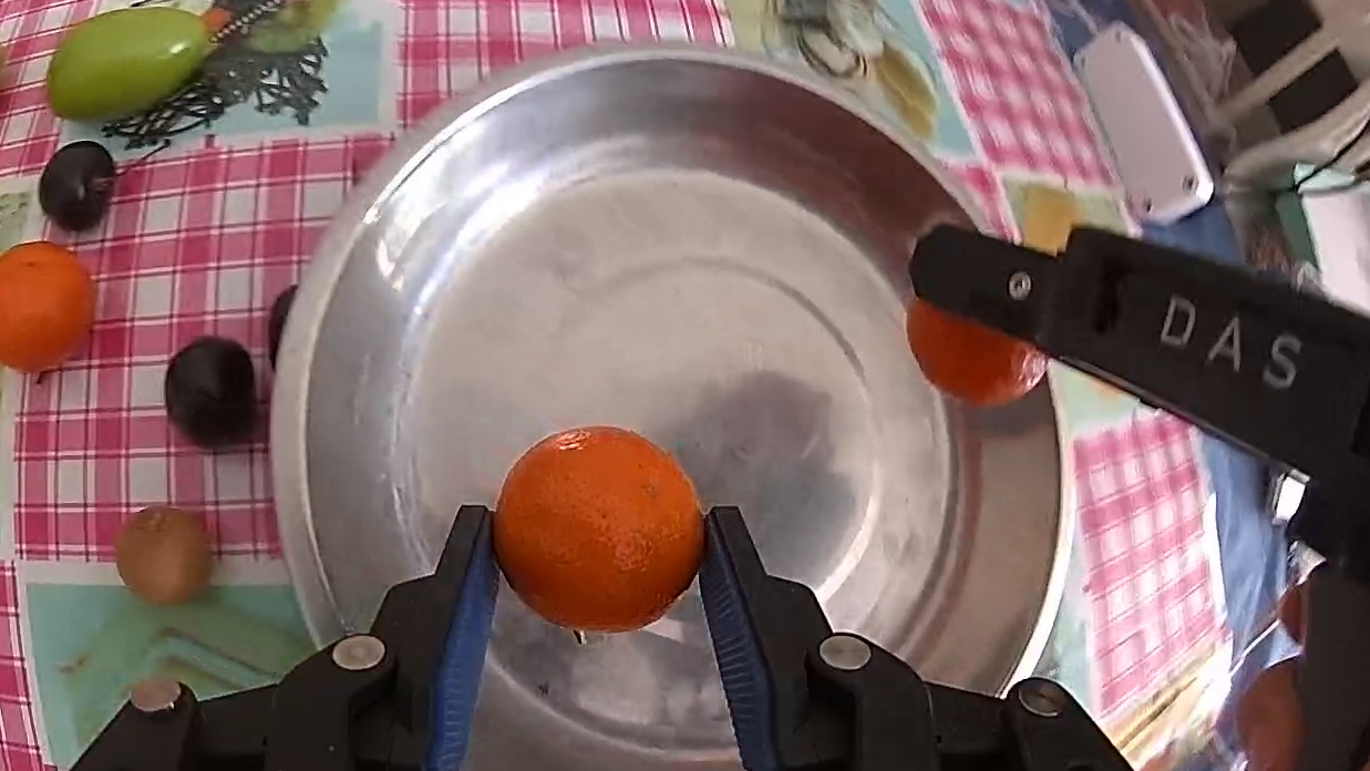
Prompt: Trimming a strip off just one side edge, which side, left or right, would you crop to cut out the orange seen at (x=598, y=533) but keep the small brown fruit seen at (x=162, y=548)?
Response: Right

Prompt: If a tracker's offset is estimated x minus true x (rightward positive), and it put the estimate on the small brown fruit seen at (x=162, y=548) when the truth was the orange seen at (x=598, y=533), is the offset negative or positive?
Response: Negative

